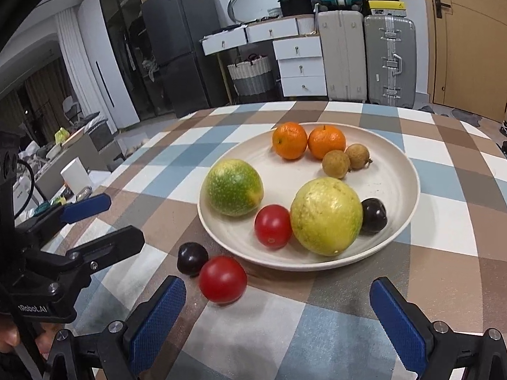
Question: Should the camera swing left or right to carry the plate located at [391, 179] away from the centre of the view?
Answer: left

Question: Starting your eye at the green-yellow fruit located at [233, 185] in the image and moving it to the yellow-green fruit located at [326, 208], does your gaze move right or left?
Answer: right

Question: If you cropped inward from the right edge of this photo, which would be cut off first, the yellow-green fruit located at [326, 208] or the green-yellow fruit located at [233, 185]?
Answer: the yellow-green fruit

